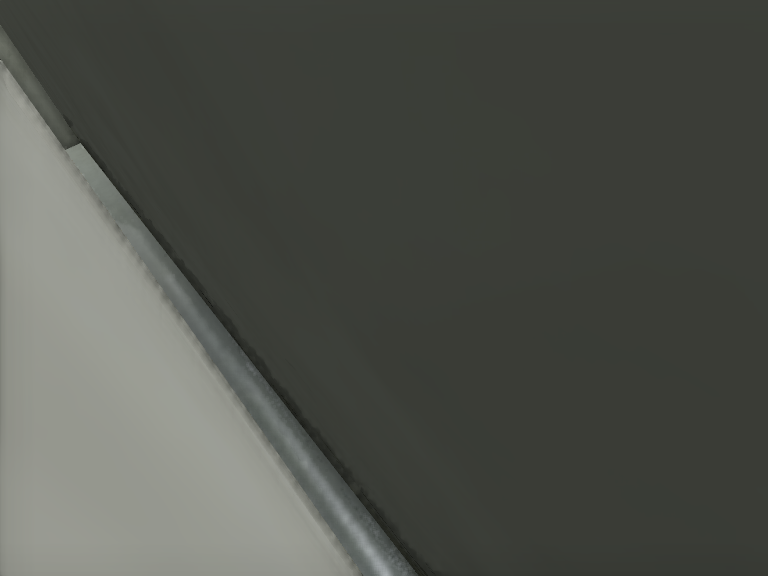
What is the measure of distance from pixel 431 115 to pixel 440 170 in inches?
0.76

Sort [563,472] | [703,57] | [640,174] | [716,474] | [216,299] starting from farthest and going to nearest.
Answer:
[216,299], [563,472], [716,474], [640,174], [703,57]

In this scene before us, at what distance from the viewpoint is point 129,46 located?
43.7cm

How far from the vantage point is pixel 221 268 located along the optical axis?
838 millimetres

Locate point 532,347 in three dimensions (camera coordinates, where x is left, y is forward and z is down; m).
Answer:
(-0.054, 0.182, 0.022)

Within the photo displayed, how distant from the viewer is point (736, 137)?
0.287ft

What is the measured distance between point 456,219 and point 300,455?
1.389m

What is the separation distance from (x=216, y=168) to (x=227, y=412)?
0.923ft

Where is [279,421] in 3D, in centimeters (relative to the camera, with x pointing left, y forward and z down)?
(32.1, 152.8, 41.1)

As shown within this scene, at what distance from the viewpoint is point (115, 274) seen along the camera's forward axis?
137mm

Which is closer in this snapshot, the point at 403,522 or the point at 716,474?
the point at 716,474

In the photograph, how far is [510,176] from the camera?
140mm

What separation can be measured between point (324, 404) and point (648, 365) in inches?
26.26

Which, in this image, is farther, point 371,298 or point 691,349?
point 371,298

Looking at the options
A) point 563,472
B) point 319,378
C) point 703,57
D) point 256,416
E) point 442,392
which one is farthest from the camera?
point 256,416

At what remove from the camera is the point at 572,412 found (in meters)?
0.185

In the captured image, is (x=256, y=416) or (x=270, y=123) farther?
(x=256, y=416)

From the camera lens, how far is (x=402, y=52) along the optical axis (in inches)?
5.77

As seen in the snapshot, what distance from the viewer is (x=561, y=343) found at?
0.544ft

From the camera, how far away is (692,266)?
109 millimetres

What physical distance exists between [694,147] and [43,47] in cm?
152.9

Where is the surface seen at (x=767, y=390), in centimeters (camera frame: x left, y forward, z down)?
(-8.6, 11.2, 2.3)

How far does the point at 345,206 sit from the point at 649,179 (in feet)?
0.534
